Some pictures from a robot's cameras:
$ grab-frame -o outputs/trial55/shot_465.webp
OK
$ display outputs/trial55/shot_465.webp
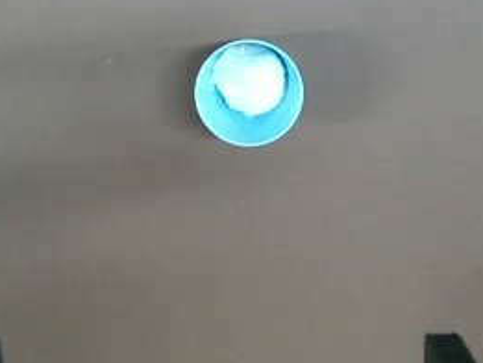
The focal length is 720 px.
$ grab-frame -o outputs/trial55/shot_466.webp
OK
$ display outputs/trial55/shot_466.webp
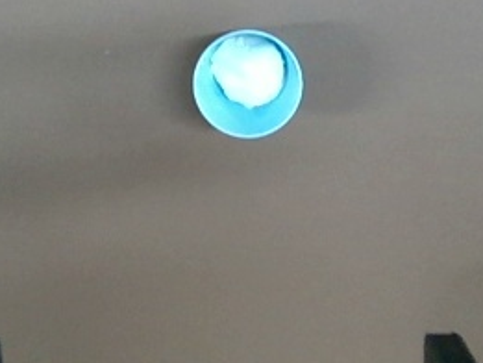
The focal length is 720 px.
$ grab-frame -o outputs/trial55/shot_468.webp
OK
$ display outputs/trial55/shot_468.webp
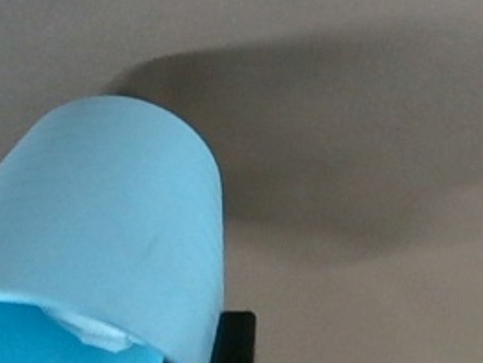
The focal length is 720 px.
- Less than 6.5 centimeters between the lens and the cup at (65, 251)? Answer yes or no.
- No
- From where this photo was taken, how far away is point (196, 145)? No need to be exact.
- 20 centimeters
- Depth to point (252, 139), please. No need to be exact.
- 22 centimeters
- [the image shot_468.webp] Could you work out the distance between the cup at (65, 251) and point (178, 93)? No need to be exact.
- 8 centimeters
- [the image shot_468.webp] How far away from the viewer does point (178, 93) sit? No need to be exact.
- 21 centimeters
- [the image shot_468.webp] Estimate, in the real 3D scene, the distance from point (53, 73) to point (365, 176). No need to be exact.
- 10 centimeters
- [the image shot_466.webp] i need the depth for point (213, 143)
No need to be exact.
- 60 centimeters
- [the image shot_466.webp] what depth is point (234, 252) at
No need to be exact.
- 63 centimeters
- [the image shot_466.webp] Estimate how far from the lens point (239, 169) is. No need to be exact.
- 60 centimeters
